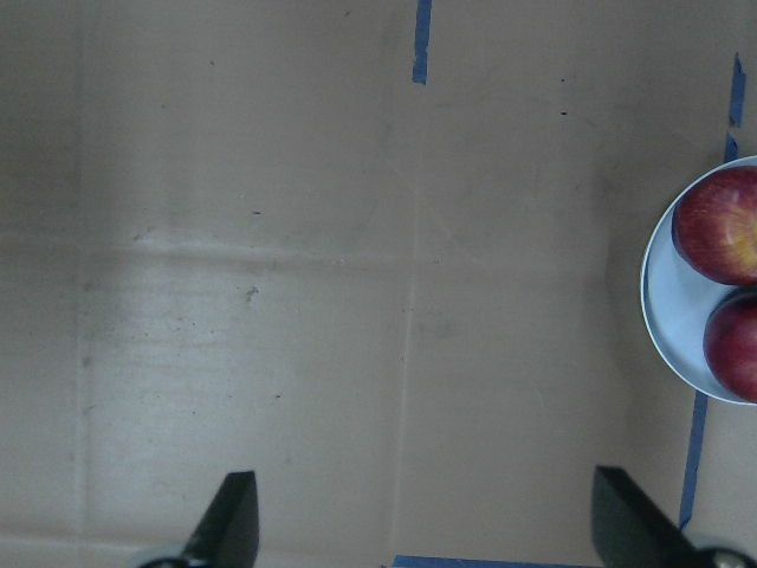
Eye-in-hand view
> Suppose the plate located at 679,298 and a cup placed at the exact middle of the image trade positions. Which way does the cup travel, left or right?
right
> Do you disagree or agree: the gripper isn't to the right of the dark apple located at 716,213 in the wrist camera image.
agree
